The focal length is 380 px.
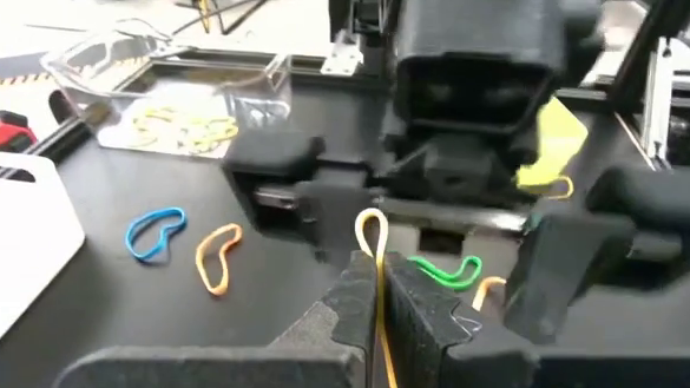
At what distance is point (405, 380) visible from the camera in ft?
0.257

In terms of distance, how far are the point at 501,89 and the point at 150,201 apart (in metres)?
0.385

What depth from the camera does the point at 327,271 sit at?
0.337m

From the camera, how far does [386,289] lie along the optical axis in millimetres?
91

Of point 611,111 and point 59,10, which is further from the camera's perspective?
point 59,10

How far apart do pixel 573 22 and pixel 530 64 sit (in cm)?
2.0

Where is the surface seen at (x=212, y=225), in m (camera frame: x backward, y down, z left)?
(-0.379, 0.032, 0.131)

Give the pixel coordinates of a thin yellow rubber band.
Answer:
[379,281]

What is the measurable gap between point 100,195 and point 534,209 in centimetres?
42.8

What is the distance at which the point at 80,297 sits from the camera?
0.316 metres

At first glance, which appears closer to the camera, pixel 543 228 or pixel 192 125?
pixel 543 228

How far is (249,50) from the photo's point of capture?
66.0 cm

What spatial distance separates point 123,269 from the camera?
0.338 metres

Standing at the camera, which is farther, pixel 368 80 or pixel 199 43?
pixel 199 43

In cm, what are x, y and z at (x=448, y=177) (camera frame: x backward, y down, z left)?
(-14.7, -0.6, -4.0)

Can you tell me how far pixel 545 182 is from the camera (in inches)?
16.64

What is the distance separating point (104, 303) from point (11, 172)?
0.524ft

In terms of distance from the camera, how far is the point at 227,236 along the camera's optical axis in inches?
14.42
